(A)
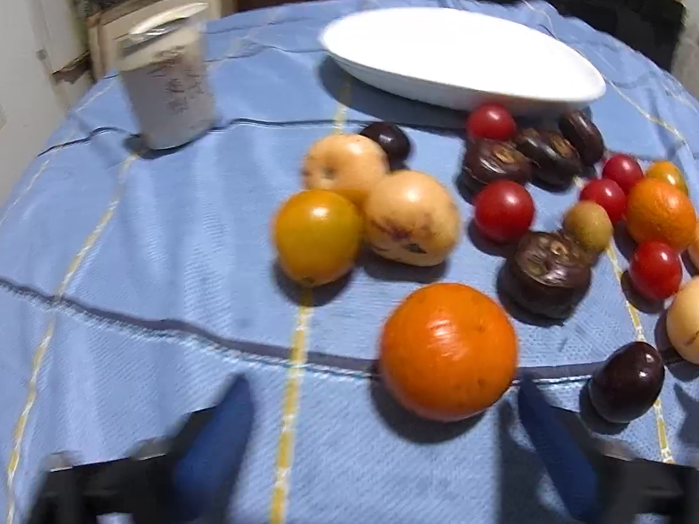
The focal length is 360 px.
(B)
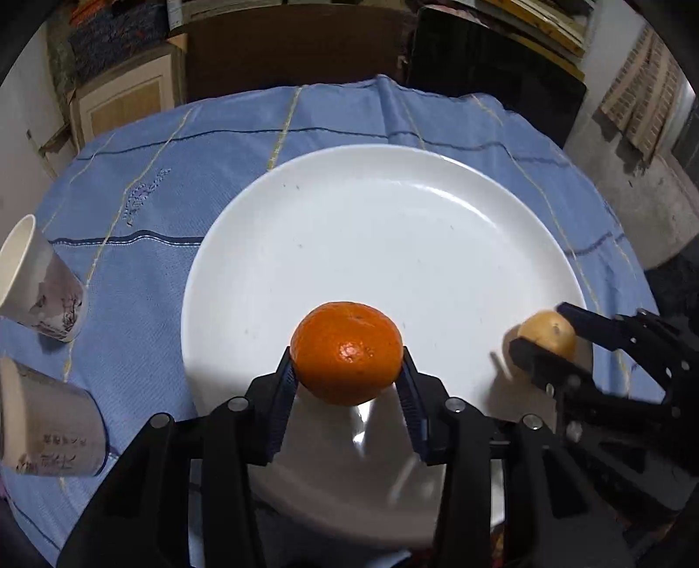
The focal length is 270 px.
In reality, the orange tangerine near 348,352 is 4.1 centimeters wide.
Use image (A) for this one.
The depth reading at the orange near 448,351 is 9.5 centimeters.
